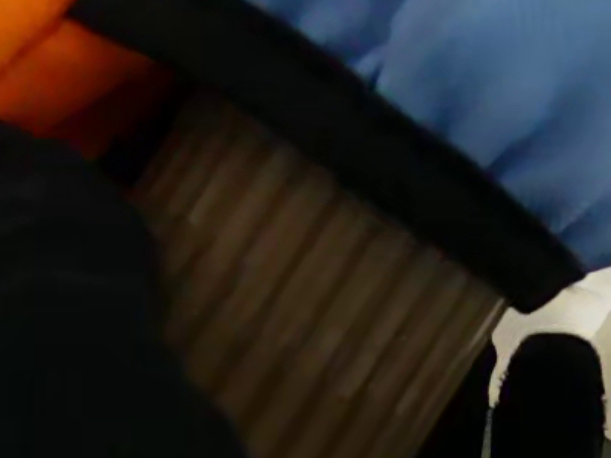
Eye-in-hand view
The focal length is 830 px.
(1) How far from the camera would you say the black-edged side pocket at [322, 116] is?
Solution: The distance between the lens and the black-edged side pocket at [322, 116] is 94 mm.
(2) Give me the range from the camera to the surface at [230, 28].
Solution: The surface at [230, 28] is at a depth of 94 mm.
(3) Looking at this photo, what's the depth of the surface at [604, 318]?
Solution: The image puts the surface at [604, 318] at a depth of 717 mm.
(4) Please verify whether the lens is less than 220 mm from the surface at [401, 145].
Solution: yes
